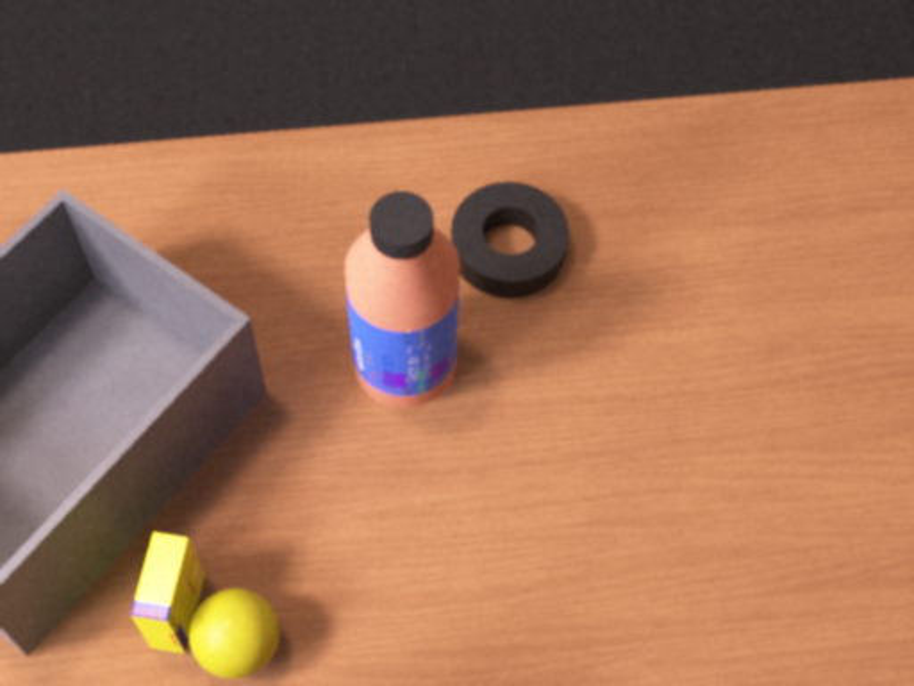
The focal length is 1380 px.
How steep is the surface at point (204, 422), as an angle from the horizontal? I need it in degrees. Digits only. 90
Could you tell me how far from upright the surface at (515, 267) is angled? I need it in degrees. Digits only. 90
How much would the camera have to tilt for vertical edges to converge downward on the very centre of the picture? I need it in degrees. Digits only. 28
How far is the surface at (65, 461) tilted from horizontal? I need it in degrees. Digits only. 0
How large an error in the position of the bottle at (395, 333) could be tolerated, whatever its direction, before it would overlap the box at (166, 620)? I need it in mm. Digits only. 131
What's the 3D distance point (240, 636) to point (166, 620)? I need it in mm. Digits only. 35
